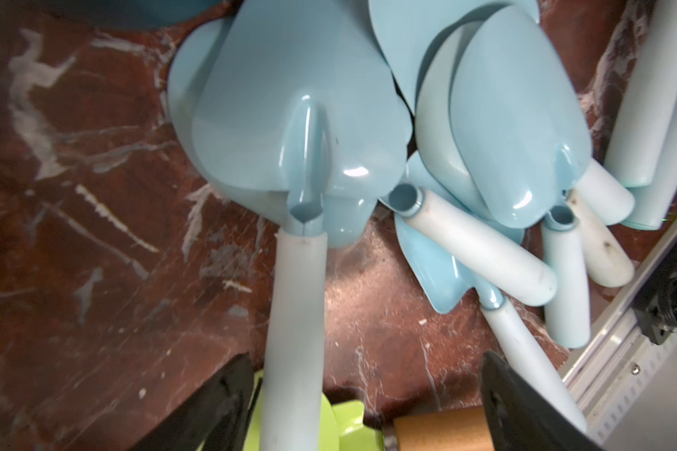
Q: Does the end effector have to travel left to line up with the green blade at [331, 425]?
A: Yes
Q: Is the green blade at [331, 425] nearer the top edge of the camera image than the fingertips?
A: No
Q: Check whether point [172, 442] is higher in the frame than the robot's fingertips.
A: No
